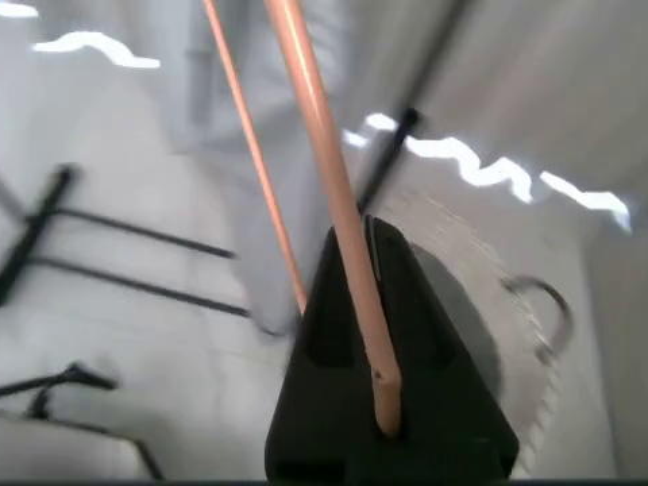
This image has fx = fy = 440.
Question: Need depth of the spot at pixel (496, 104) from the camera. I need it in centimeters.
Answer: 124.5 cm

Question: How far away from the viewer does the spot at pixel (524, 66) sit? I need it in centimeters.
Answer: 111.4 cm

Question: Are the camera and the spot at pixel (203, 224) separated by more than 200 cm? (Y/N)
Answer: N

Question: i need the depth for the spot at pixel (142, 361)
I need it in centimeters.
Answer: 102.9 cm

Question: What distance is the spot at pixel (556, 51) from the camera at? I need it in centimeters.
Answer: 105.3 cm

Question: Depth of the spot at pixel (207, 276) from the viewer? I need it in centimeters.
Answer: 114.5 cm

